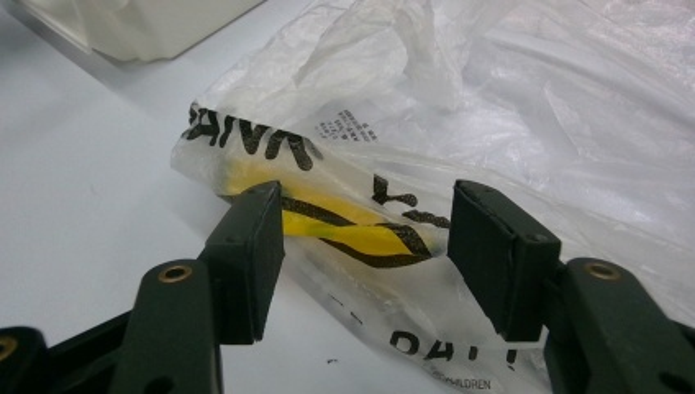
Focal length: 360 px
### Please tell me whether the tray @ <149, 25> or pixel <423, 128> is farther from the camera.
the tray @ <149, 25>

### What distance is pixel <263, 207> from the camera at?
roughly 87 mm

### I want the depth gap: how far behind pixel <435, 237> is pixel <48, 122>?
roughly 143 mm

### How far is pixel <59, 263> from me, looking through this camera?
roughly 201 mm

### Depth check: is pixel <249, 181> in front of pixel <382, 104> from the camera's point of view? (Y/N)
Y

### Based on this photo, what's the distance between the tray @ <149, 25> and pixel <48, 122>?
roughly 110 mm

